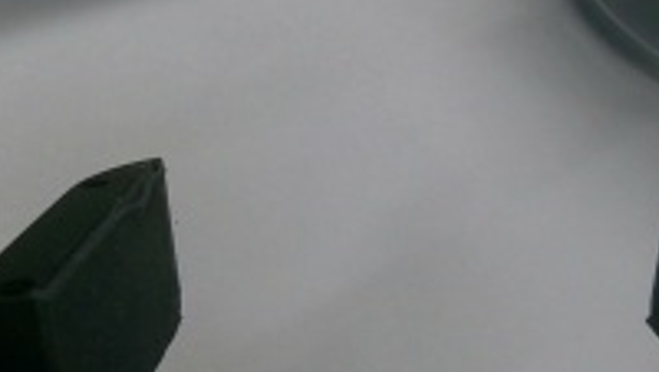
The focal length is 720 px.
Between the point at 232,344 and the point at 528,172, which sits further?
the point at 528,172

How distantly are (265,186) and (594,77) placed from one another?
0.12 m

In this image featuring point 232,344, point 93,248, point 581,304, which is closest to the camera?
point 93,248

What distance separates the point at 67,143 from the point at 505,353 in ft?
0.37

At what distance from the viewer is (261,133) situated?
18.6 centimetres

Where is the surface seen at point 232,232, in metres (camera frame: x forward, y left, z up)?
(0.167, 0.022, -0.011)

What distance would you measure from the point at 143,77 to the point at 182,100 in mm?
12

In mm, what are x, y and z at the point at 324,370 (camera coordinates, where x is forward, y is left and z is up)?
(152, 1, -40)

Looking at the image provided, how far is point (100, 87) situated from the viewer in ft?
0.61

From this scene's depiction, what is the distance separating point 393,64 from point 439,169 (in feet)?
0.13

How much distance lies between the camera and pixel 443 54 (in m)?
0.22

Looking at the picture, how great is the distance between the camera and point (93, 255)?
82mm

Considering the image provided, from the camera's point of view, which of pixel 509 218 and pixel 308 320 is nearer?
pixel 308 320

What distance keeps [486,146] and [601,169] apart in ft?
0.11

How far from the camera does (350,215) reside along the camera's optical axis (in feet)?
0.58

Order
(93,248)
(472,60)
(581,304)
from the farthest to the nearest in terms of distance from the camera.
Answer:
(472,60), (581,304), (93,248)

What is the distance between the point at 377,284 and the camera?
16.6 cm

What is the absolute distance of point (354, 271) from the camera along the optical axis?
0.17m

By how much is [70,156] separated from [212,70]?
0.04 m

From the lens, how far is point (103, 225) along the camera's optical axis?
86mm

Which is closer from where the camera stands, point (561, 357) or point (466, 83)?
point (561, 357)

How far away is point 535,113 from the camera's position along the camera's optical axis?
0.21 metres

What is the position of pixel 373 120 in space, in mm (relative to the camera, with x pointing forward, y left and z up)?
(195, -12, 18)
